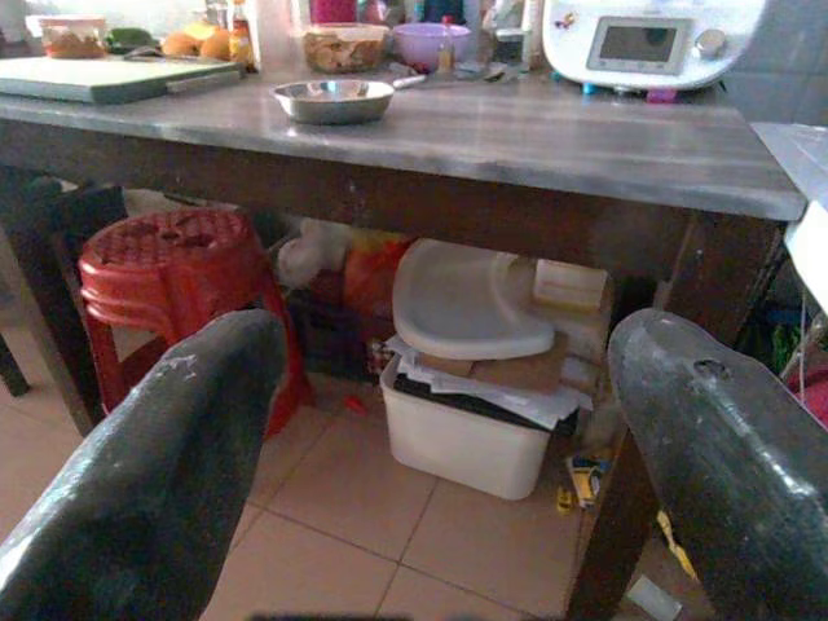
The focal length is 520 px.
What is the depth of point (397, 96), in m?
0.703
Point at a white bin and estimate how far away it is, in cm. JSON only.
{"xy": [484, 453], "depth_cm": 91.6}
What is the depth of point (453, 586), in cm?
84.1
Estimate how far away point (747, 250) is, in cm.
40.7
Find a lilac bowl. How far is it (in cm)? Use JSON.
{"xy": [418, 42], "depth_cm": 88.4}
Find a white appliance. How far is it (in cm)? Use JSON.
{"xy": [616, 44], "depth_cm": 71.2}
